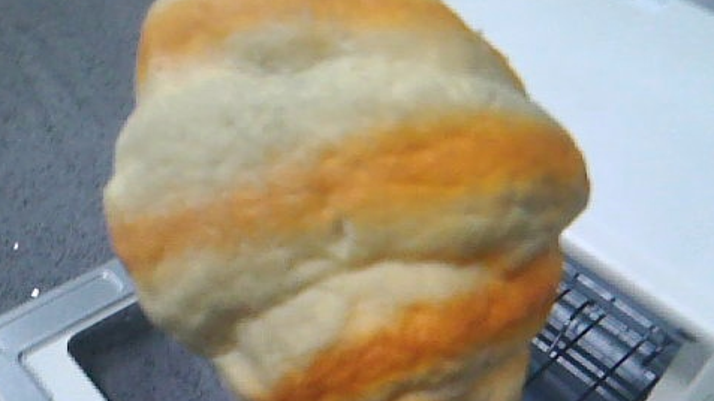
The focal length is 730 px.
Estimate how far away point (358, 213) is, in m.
0.11
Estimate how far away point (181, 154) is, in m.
0.11
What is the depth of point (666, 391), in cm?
25.3
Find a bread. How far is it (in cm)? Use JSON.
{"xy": [348, 192], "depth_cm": 10.7}
